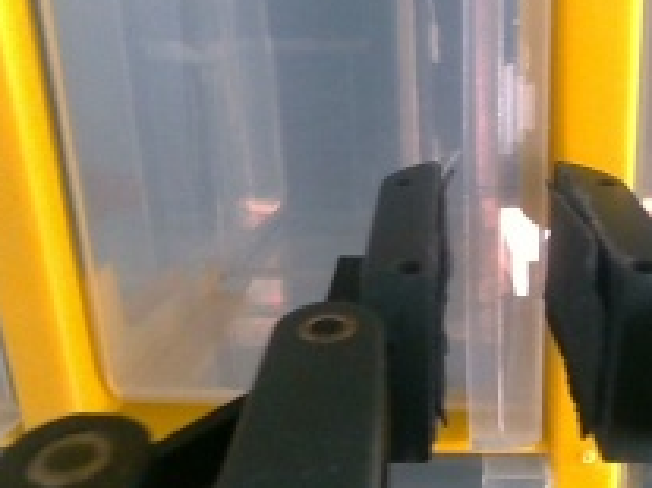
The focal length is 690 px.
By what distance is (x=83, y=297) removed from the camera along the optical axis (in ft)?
0.429

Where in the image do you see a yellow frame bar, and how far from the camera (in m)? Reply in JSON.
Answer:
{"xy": [593, 64], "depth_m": 0.088}

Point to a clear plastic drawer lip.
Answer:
(502,347)

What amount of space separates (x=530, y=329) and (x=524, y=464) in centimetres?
2.0

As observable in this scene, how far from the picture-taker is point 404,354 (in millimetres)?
78

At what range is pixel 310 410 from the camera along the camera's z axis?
0.064 m

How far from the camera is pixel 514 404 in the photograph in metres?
0.099

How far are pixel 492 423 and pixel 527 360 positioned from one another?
0.41 inches

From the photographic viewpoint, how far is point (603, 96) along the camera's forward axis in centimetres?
8.6

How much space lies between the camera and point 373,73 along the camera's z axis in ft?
0.543

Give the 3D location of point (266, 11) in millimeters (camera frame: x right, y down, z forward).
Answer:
(-14, -56, 166)

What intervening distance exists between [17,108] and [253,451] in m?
0.082

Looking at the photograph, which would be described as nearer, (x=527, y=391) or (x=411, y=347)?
(x=411, y=347)

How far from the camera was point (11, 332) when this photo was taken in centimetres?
13.1

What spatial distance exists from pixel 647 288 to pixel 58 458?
0.060 meters

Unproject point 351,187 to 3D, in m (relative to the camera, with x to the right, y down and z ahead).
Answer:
(0.007, -0.015, 0.176)

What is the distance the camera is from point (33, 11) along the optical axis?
0.119m

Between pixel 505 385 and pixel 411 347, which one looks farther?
pixel 505 385
